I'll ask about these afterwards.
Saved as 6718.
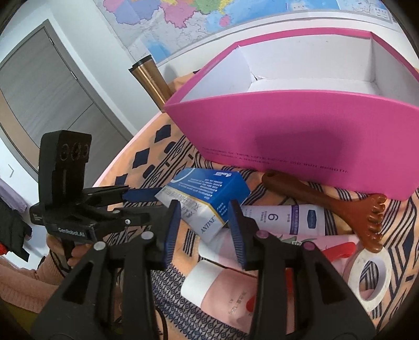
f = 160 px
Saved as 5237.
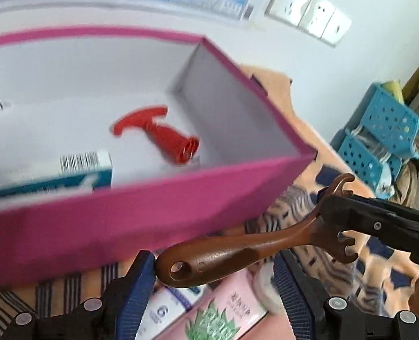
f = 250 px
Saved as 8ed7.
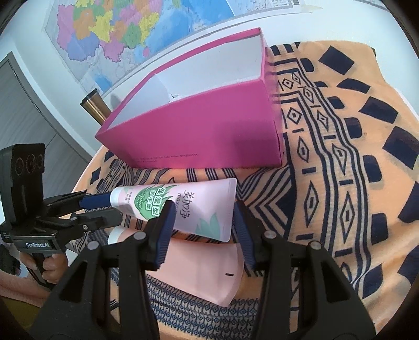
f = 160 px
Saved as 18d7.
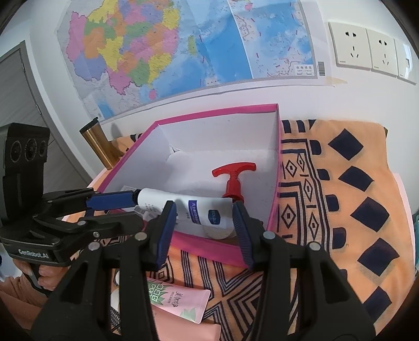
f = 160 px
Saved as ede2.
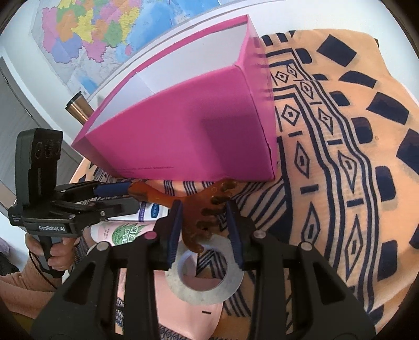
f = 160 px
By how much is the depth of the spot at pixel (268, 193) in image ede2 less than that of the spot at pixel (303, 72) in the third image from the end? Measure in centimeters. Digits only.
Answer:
11.6
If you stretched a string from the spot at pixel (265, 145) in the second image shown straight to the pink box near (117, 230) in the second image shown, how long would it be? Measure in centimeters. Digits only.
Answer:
17.5
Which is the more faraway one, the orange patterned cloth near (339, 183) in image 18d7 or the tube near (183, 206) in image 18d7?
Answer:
orange patterned cloth
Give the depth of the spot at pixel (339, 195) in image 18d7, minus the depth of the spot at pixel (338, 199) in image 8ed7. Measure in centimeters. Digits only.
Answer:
8.3
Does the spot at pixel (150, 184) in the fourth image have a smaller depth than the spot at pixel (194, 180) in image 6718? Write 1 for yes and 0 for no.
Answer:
0
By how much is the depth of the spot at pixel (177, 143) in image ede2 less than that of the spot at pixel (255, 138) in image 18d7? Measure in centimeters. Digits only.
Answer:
19.2
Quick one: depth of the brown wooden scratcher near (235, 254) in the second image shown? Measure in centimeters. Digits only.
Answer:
12.2
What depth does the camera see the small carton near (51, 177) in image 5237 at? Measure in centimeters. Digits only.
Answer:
14.6
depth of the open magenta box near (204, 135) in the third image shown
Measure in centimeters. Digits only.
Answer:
15.9
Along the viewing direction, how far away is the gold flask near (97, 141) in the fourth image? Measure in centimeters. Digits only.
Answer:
47.9
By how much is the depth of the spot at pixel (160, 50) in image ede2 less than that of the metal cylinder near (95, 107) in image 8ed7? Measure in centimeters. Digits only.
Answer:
14.7
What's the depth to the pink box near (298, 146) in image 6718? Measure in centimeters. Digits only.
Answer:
11.1
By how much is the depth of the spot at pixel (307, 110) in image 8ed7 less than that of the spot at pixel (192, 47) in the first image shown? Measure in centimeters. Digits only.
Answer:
19.8
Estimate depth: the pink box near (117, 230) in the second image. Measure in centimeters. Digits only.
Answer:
14.5
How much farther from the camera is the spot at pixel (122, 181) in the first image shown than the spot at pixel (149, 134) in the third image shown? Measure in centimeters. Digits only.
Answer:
14.3
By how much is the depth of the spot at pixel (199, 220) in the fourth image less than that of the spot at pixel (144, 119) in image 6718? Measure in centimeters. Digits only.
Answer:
95.5
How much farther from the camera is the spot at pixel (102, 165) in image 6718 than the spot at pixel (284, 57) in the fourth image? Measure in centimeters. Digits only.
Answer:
100.1
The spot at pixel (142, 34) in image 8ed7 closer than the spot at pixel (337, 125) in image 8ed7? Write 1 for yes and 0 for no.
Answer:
0
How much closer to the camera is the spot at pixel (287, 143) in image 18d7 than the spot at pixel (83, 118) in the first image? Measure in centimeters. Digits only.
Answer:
73.5
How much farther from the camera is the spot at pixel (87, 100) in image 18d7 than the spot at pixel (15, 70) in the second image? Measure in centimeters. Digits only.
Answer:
34.5
